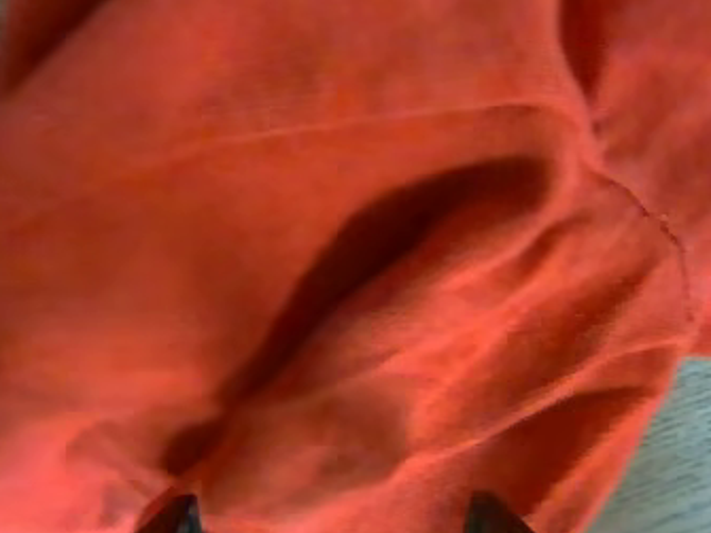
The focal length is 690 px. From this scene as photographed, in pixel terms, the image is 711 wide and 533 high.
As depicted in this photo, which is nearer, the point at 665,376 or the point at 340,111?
the point at 340,111

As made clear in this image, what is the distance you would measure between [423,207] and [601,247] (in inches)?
1.37

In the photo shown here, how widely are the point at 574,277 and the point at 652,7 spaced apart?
48 millimetres

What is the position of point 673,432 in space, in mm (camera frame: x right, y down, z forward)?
(73, 38, 158)

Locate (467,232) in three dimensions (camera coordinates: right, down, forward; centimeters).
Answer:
(2.0, -0.6, 12.2)

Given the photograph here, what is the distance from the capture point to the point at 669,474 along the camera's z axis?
0.16 metres

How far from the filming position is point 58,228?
11.8 cm

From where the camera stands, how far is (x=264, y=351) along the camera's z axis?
0.427 feet

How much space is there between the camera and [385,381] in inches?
5.04

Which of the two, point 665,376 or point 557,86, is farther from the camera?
point 665,376

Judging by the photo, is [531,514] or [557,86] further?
[531,514]

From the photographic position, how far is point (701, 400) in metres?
0.16

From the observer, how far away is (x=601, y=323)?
0.13m

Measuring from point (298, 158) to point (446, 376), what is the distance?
5.0cm

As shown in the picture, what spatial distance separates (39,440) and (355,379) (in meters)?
0.06

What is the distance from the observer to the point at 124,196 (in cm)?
11.7

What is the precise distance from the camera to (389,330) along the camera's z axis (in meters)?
0.12

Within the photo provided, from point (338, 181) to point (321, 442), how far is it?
0.05 metres

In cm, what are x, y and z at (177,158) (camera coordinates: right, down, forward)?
(-3.0, -1.8, 11.6)

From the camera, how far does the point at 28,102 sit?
4.31 inches

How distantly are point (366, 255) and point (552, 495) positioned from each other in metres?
0.07
